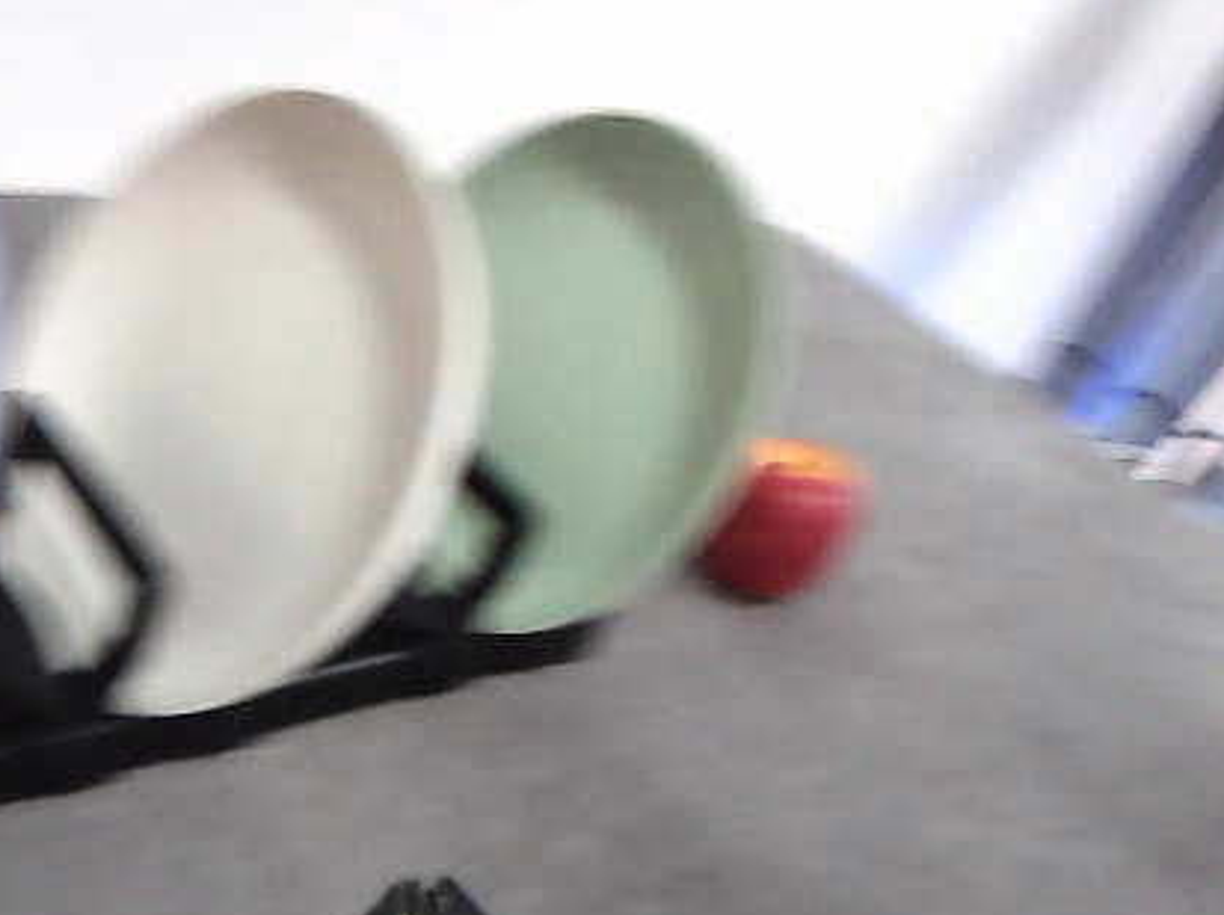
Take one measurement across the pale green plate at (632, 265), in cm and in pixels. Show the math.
Real size ≈ 18.4 cm
Edges: (620, 116), (633, 593)
Size in pixels = √((633 - 620)² + (593 - 116)²) = 477 px
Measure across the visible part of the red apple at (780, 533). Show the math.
Real size ≈ 7.7 cm
Edges: (752, 597), (821, 446)
Size in pixels = √((821 - 752)² + (597 - 446)²) = 166 px
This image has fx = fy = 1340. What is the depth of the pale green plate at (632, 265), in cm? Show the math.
Distance = focal length · real size / size in pixels = 1340 · 18.4 / 477 = 51.7 cm
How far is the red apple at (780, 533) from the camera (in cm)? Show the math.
Distance = focal length · real size / size in pixels = 1340 · 7.7 / 166 = 62.2 cm
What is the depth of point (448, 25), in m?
0.83
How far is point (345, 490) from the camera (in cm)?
41.8
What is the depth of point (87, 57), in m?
0.72
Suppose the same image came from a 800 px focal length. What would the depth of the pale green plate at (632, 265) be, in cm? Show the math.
Distance = focal length · real size / size in pixels = 800 · 18.4 / 477 = 30.9 cm
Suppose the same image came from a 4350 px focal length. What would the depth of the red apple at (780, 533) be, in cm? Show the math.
Distance = focal length · real size / size in pixels = 4350 · 7.7 / 166 = 201.8 cm
